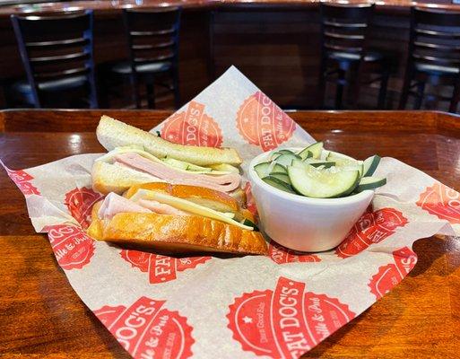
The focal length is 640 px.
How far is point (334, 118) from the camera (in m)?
0.712
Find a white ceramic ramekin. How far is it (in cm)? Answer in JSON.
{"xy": [305, 214], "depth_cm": 47.9}
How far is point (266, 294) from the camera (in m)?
0.433
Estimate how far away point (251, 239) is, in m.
0.496
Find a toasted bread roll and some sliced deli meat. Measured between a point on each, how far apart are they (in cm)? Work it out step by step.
Toasted bread roll: pixel (177, 234), depth ≈ 47.5 cm
Sliced deli meat: pixel (178, 174), depth ≈ 57.2 cm
Difference across the image ≈ 4.6 cm
Depth difference = 57.2 - 47.5 = 9.7 cm
Total distance = √(difference across the image² + depth difference²) = √(4.6² + 9.7²) = 10.7 cm
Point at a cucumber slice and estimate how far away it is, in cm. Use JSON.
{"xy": [322, 181], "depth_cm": 48.1}
